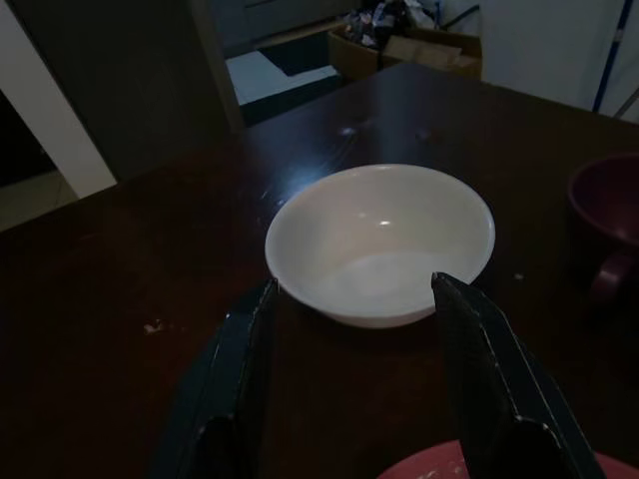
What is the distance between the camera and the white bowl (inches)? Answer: Around 12.9 inches.
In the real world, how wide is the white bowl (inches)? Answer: Around 5.8 inches.
